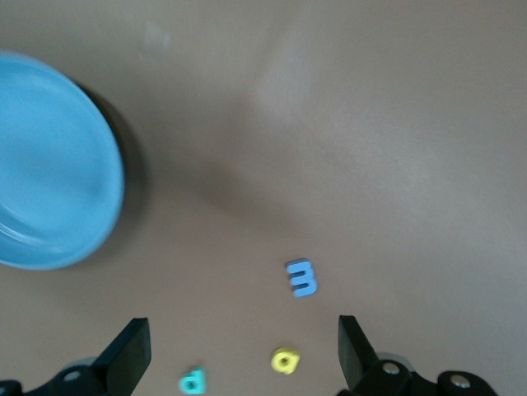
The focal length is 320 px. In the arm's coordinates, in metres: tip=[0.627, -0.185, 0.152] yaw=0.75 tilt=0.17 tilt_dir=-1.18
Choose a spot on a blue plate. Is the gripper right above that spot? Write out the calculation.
Blue plate: pixel (49, 172)
Spot straight below the gripper: (265, 223)
Gap right in the image ~ -0.218 m
Gap up in the image ~ 0.054 m
Image right, in the arm's axes = (cos(yaw), sin(yaw)) = (cos(0.75), sin(0.75)) = (0.732, 0.682)
Image up, in the arm's axes = (-sin(yaw), cos(yaw)) = (-0.682, 0.732)
Move = gap right * image right + gap up * image up = -0.218 * (0.732, 0.682) + 0.054 * (-0.682, 0.732) = (-0.196, -0.109) m
New position = tip + move = (0.627, -0.185) + (-0.196, -0.109) = (0.431, -0.294) m
Length of the move = sqrt((-0.196)**2 + (-0.109)**2) = 0.224 m
Lined up (within 0.02 m)? 0.224 >= 0.02, so no
